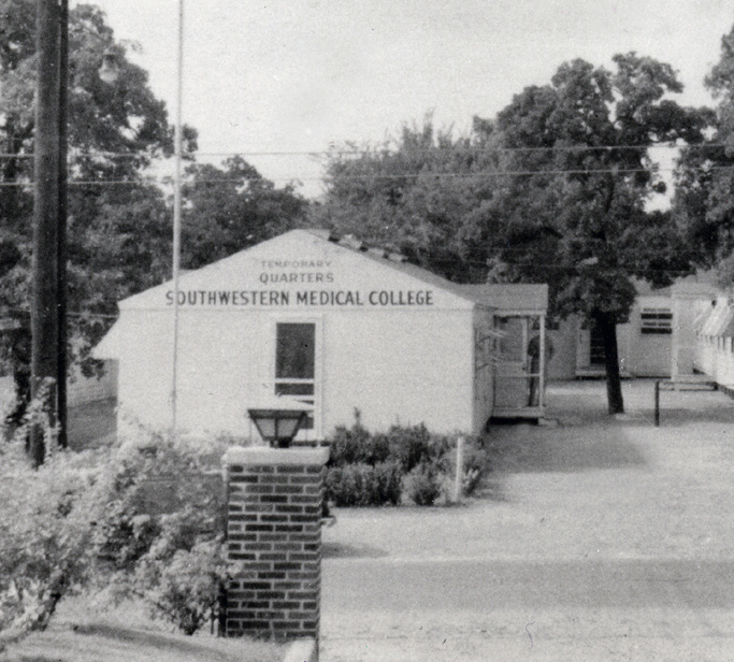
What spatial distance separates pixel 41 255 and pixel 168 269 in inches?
962

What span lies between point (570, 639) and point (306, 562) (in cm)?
331

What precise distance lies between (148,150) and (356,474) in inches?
612

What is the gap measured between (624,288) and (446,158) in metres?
25.4

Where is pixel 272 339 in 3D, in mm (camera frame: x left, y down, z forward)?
(1853, 157, 26086)

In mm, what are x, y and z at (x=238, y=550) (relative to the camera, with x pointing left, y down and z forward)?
(843, 1435, 8735)

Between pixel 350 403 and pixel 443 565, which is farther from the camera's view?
pixel 350 403

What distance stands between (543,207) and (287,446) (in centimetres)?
2687

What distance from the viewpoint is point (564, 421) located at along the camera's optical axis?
108ft

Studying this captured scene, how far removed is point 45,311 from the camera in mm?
11591

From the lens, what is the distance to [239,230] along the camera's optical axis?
44409 mm

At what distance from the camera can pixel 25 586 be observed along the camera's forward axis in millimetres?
7296

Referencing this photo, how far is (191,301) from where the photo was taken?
26.1 m

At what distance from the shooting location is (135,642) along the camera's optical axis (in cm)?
806

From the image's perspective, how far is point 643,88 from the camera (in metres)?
33.0

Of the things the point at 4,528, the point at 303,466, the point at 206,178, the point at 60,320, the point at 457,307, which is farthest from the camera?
the point at 206,178

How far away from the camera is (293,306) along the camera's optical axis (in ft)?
85.2

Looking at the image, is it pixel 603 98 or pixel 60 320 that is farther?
pixel 603 98

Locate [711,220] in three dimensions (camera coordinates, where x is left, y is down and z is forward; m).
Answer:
(-8.35, -2.67, 32.19)

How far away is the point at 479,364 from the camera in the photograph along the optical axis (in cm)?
2719

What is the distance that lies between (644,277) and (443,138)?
33186 mm

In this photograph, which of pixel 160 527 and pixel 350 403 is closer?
pixel 160 527

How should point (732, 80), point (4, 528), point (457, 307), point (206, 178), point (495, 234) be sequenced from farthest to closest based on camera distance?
point (206, 178) → point (495, 234) → point (732, 80) → point (457, 307) → point (4, 528)
